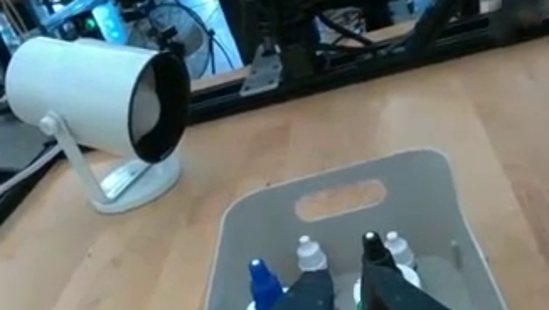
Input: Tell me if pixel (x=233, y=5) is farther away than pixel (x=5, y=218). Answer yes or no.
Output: Yes
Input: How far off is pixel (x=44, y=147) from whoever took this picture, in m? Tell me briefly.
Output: 0.761 metres, roughly.
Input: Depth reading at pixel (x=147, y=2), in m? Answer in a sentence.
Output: I'd say 1.285 metres.
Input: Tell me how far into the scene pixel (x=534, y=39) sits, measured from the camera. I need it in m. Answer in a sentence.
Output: That's 0.630 metres.
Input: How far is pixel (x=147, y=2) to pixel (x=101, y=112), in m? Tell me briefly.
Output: Roughly 0.843 metres in a straight line.
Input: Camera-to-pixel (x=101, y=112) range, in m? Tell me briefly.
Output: Approximately 0.512 metres.
